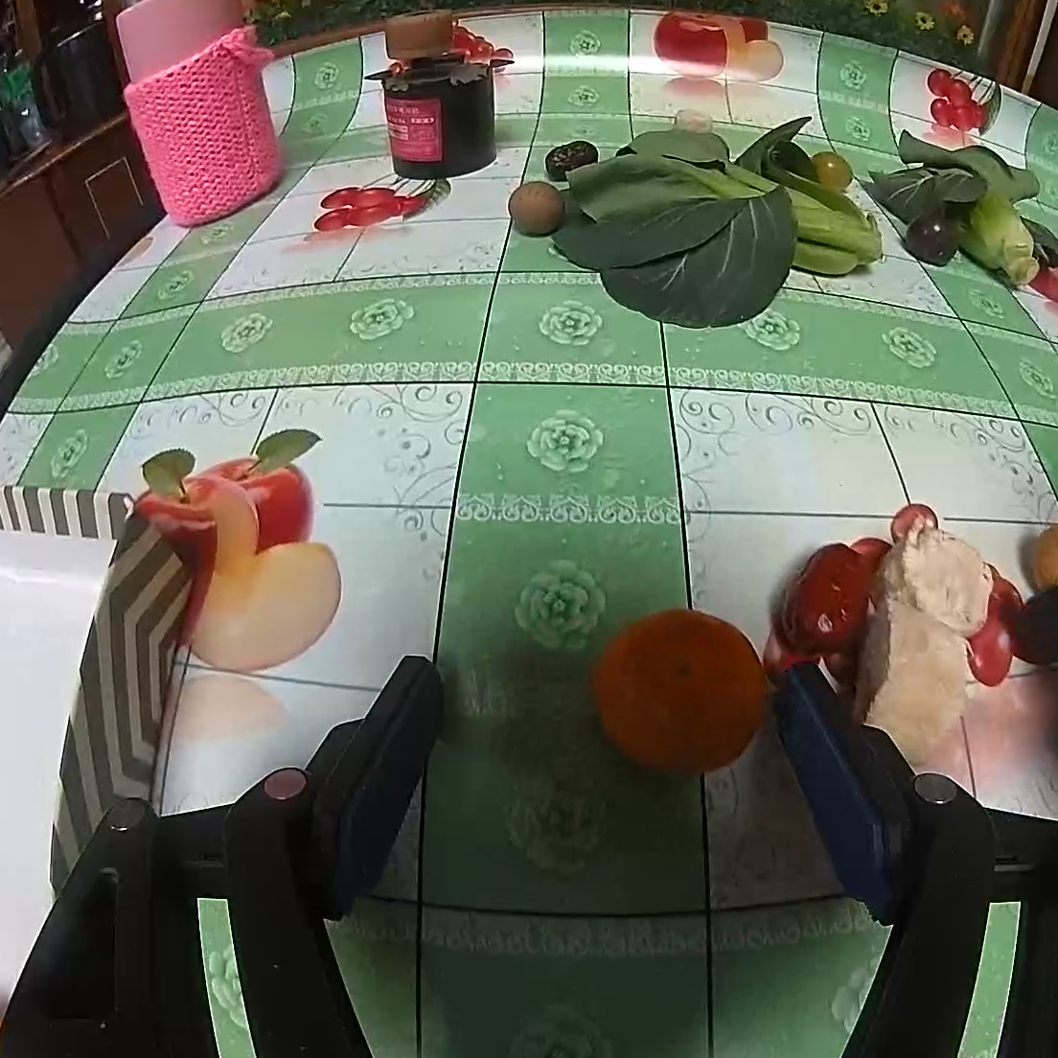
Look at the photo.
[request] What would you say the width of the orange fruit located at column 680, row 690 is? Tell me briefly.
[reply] Roughly 3.3 cm.
